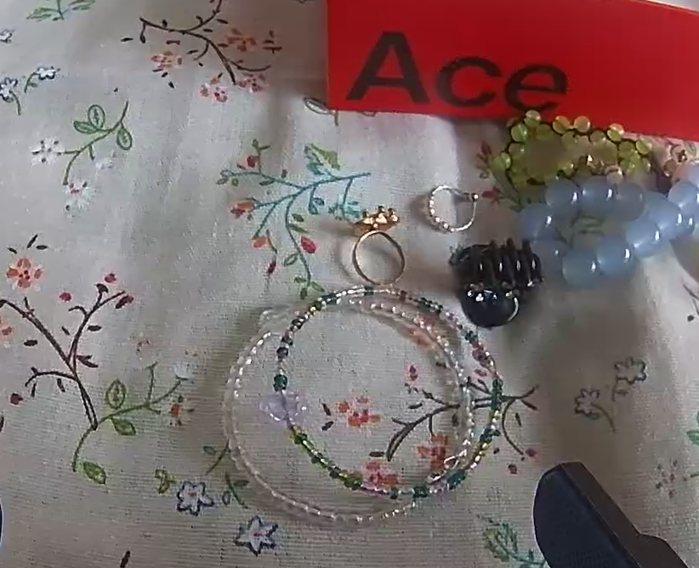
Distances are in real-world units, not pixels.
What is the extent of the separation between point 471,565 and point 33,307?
138 mm

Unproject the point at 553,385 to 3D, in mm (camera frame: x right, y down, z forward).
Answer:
(58, 28, 169)

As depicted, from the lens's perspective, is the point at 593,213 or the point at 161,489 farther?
the point at 593,213

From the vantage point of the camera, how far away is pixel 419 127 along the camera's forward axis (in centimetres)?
20.7

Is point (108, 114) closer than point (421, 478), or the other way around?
point (421, 478)

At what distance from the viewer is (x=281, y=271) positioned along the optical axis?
177 millimetres

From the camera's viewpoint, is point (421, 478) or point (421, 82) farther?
point (421, 82)

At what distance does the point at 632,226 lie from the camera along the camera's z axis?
17.9cm

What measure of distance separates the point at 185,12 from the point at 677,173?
19.2 cm

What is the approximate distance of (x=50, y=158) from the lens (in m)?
0.186

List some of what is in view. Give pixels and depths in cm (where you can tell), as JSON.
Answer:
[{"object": "red open box", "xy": [549, 66], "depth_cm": 18.5}, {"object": "blue bead bracelet", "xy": [621, 223]}, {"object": "green bead bracelet", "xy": [565, 146]}]

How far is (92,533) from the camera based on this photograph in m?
0.135

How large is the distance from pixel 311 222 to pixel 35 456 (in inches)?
4.06

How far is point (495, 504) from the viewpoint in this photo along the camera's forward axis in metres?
0.149

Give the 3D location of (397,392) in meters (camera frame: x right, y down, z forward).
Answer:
(0.013, 0.028, 0.163)

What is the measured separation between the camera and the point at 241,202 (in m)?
0.186

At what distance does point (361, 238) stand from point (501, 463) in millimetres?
76

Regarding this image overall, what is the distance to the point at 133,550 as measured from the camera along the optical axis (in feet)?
0.440
